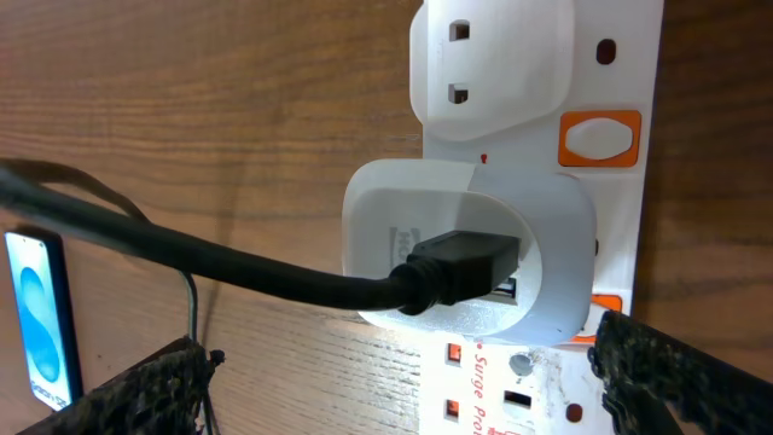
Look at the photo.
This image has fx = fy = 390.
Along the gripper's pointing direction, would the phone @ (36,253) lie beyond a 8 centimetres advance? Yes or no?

Yes

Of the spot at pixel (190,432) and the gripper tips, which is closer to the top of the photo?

The gripper tips

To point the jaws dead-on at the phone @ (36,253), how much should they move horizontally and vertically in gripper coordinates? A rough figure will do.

Left by 27 centimetres, down by 8 centimetres

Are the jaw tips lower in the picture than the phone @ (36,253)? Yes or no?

Yes

